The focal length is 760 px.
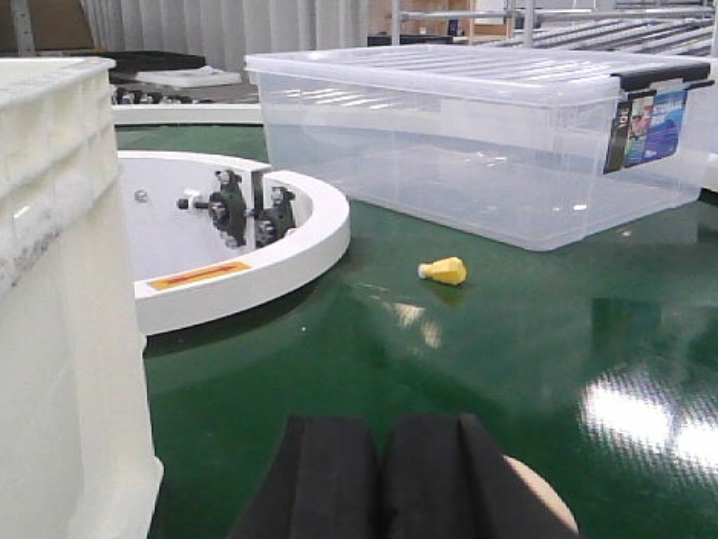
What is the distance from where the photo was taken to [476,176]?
0.831 metres

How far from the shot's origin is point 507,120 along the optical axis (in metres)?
0.772

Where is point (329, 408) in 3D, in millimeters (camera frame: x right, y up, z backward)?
(-19, -92, -502)

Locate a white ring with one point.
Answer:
(316, 218)

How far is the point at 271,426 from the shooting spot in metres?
0.481

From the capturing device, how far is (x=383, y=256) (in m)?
0.783

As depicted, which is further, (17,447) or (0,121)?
(17,447)

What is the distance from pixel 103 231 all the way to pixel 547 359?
0.338 metres

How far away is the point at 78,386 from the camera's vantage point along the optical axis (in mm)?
341

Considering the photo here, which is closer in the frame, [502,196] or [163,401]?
[163,401]

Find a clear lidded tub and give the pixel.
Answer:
(489, 156)

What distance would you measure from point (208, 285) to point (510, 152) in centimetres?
35.4

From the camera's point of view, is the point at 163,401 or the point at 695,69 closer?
the point at 163,401

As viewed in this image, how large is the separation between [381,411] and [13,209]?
1.009 feet

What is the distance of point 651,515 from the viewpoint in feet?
1.277

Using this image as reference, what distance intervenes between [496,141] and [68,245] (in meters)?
0.555

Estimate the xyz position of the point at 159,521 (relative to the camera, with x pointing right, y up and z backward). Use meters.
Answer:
(-0.101, -0.128, -0.391)

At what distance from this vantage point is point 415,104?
34.29 inches

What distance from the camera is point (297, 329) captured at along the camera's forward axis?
0.616 meters
